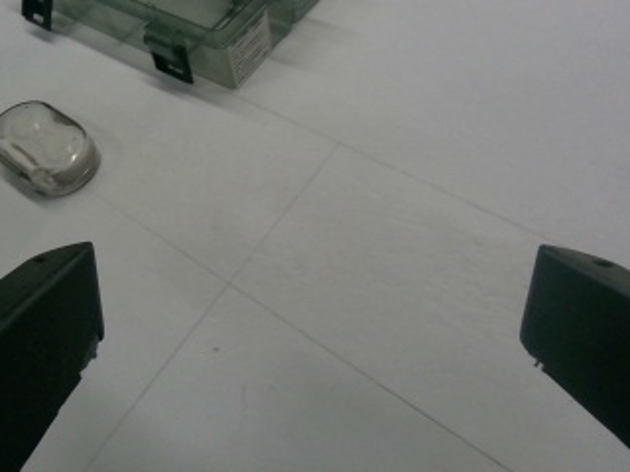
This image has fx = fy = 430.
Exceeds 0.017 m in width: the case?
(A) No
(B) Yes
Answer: (B) Yes
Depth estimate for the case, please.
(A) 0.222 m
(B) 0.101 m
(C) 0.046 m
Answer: (A) 0.222 m
